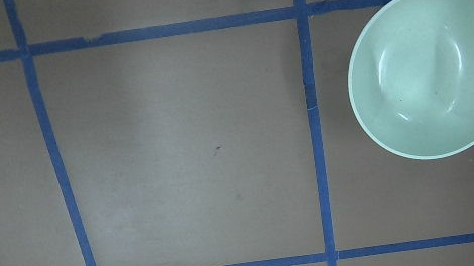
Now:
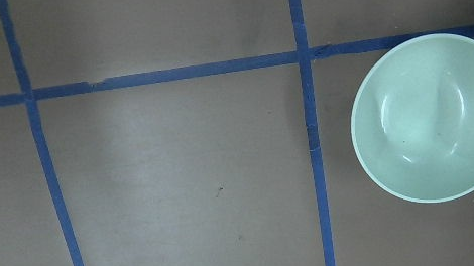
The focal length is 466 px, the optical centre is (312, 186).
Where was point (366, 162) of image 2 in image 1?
[364, 120]
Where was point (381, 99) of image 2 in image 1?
[379, 55]
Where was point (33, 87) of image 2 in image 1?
[29, 43]
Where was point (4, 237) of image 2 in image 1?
[3, 195]
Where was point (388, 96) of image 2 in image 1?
[386, 52]
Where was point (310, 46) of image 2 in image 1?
[307, 2]
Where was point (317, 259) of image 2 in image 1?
[314, 219]
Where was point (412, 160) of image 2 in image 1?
[410, 118]
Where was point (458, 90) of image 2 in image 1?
[456, 46]
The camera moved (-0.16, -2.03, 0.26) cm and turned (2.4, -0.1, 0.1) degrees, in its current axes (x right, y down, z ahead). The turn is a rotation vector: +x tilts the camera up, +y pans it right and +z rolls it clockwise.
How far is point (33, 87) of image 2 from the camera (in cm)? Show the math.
In image 1: (29, 43)
Lens distortion: small
Without the rotation = (29, 43) rotated by (-2.4, 0.1, -0.1) degrees = (33, 65)
Disparity in y = 65 - 87 = -22 px
Pixels from centre = 65 - 186 = -121 px
Depth = (focal length · move down - pixels from centre · move ahead) / disparity = (466 · (-2.03) - (-121) · 0.26) / (-22) = (-945.98 - (-31.46)) / (-22) = -914.52 / (-22) = 41.6 cm
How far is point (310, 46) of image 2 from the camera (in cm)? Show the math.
In image 1: (307, 2)
Lens distortion: small
Without the rotation = (307, 2) rotated by (-2.4, 0.1, -0.1) degrees = (308, 24)
Disparity in y = 24 - 46 = -22 px
Pixels from centre = 24 - 186 = -162 px
Depth = (focal length · move down - pixels from centre · move ahead) / disparity = (466 · (-2.03) - (-162) · 0.26) / (-22) = (-945.98 - (-42.12)) / (-22) = -903.86 / (-22) = 41.1 cm
